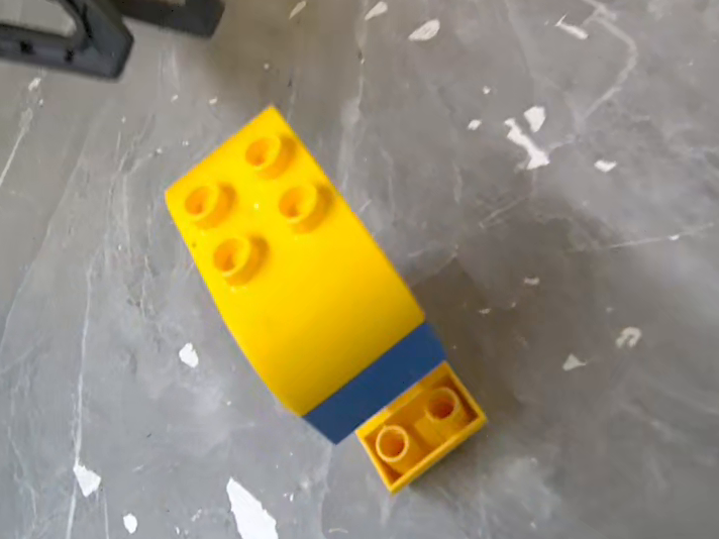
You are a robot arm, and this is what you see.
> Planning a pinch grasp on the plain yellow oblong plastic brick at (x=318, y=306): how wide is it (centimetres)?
3.2 centimeters.
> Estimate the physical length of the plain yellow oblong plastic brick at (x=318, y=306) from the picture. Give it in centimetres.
5.6 centimeters.
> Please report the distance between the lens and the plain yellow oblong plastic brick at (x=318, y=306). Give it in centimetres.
13.2 centimeters.
